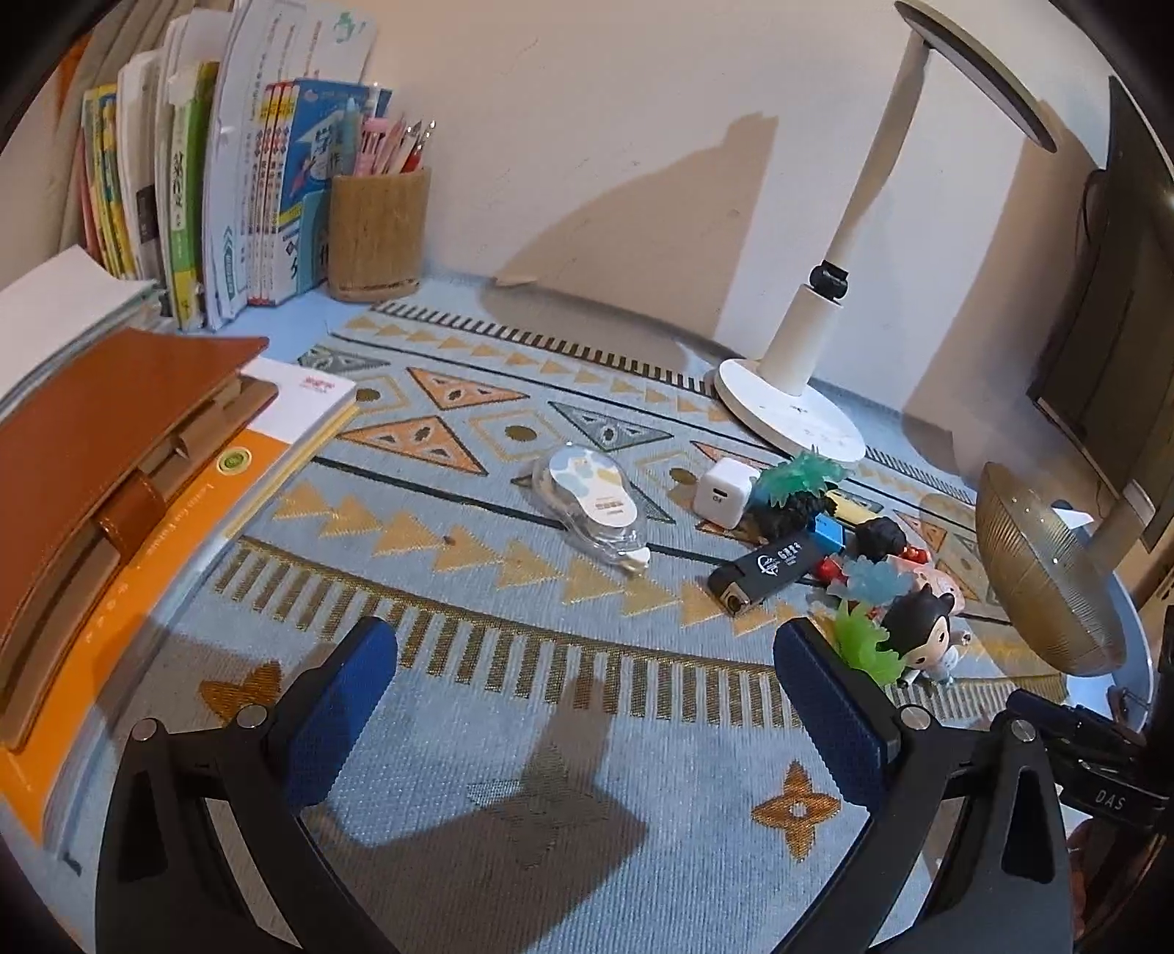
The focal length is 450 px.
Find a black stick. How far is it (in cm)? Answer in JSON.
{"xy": [767, 573], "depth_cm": 20.6}
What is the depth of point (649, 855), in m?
0.108
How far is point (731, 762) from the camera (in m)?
0.140
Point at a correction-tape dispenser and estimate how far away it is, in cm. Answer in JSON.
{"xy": [591, 507], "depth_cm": 20.4}
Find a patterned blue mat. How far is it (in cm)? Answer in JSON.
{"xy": [514, 705], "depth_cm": 14.1}
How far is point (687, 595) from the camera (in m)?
0.199
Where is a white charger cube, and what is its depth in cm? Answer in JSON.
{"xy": [725, 492], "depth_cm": 22.8}
